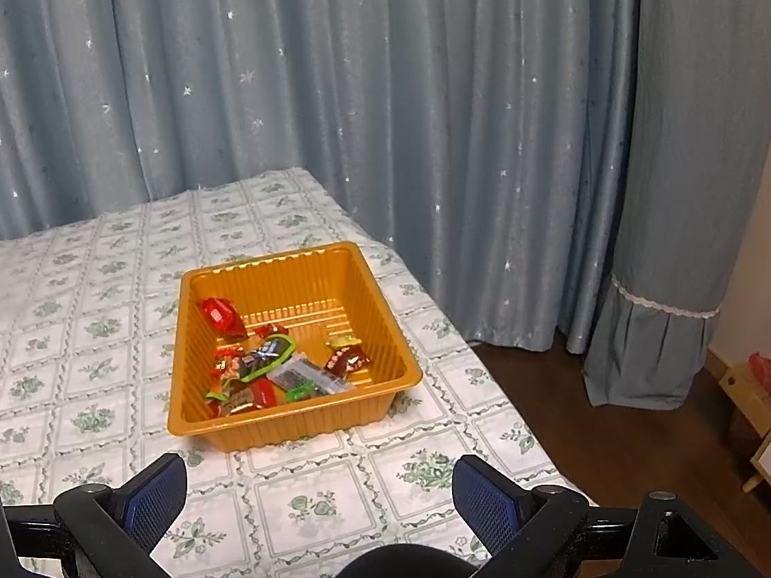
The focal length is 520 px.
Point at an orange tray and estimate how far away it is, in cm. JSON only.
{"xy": [322, 293], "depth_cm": 63.3}
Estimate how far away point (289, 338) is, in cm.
53.6
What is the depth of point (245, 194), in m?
0.95
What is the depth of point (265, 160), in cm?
104.5
